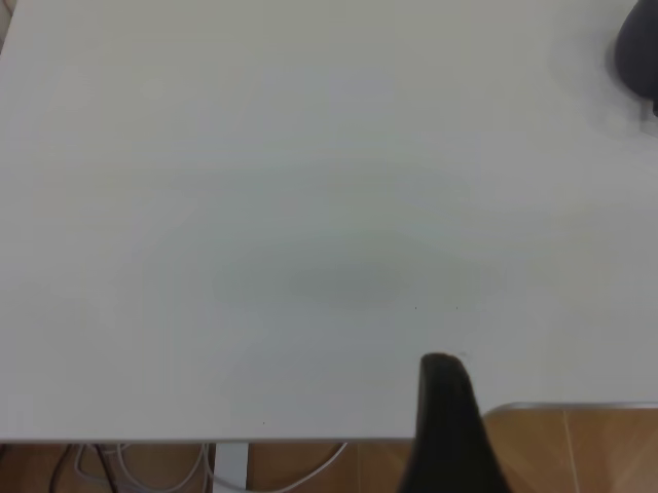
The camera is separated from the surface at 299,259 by 51 centimeters.
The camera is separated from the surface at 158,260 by 51 centimeters.
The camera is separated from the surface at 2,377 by 47 centimeters.
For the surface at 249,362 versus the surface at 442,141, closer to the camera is the surface at 249,362.
